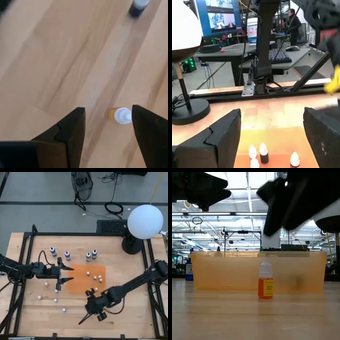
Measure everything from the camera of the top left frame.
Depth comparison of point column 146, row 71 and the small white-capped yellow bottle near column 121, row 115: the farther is point column 146, row 71.
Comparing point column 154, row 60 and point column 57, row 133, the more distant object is point column 154, row 60.
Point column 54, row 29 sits 20.2 centimeters from the camera.
